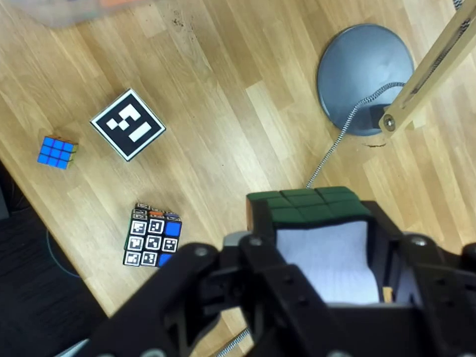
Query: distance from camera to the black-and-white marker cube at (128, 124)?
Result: 37.9 cm.
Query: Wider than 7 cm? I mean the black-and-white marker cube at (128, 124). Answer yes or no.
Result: No.
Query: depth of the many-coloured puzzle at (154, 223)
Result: 40.2 cm.
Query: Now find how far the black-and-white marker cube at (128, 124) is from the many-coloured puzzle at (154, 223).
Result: 11.1 cm.
